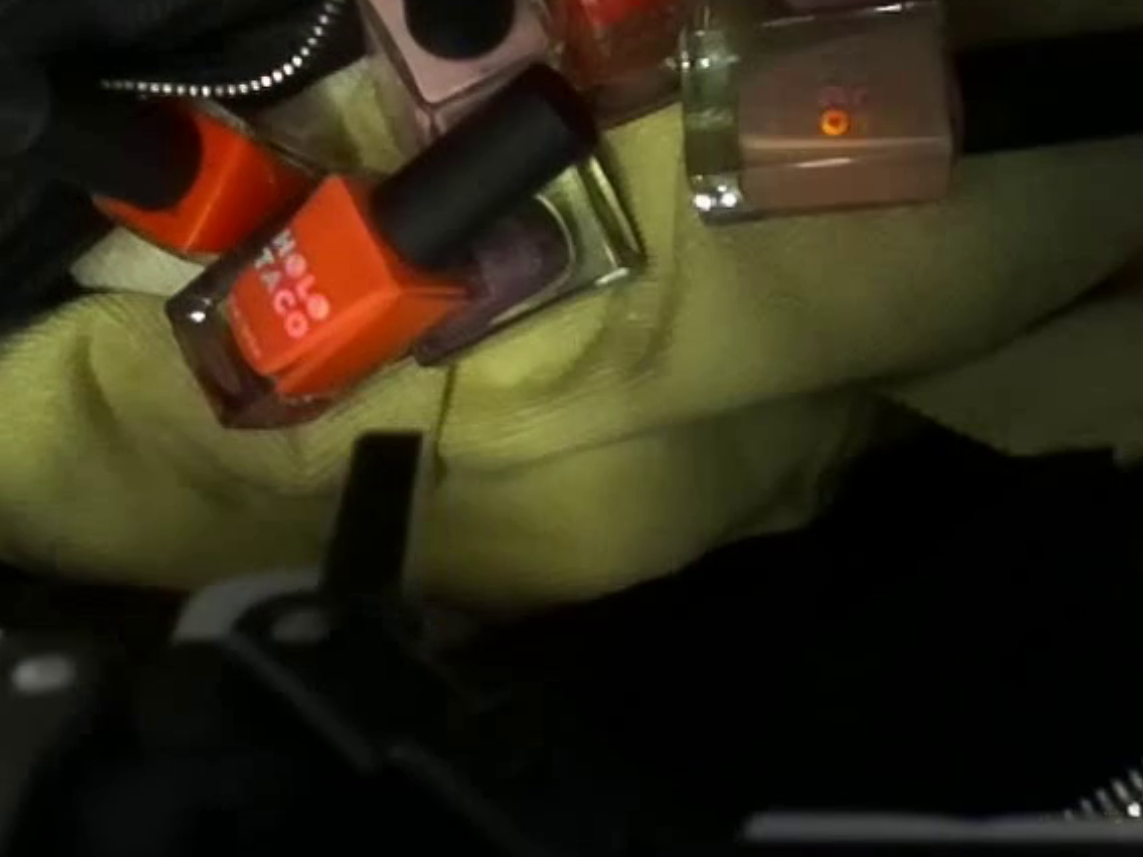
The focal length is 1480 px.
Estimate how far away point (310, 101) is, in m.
0.25
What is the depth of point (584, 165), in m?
0.25
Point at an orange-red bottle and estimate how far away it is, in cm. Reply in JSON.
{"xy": [318, 302], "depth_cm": 23.5}
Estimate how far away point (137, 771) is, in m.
0.11
